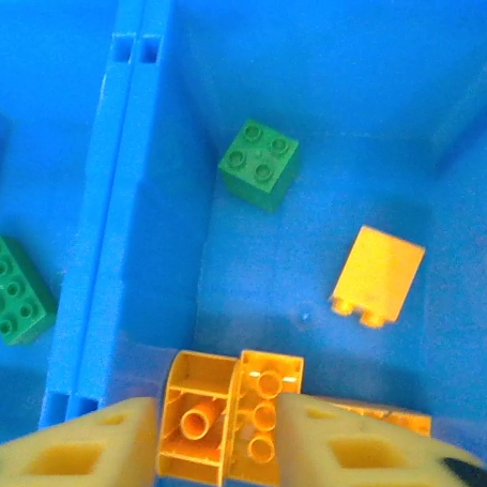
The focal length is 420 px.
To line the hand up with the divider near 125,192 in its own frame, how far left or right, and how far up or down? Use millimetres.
Left 32 millimetres; up 29 millimetres.

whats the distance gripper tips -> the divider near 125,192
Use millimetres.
88 millimetres.

